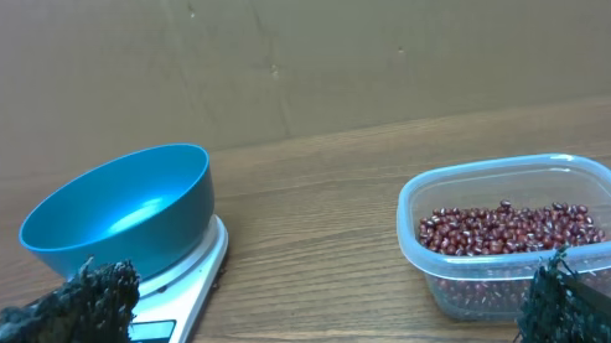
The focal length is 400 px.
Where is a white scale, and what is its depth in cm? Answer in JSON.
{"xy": [174, 294], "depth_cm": 34.8}
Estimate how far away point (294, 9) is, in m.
0.567
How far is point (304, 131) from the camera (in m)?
0.652
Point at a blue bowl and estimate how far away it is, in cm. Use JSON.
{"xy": [130, 212], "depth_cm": 44.1}
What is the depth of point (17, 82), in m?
0.669
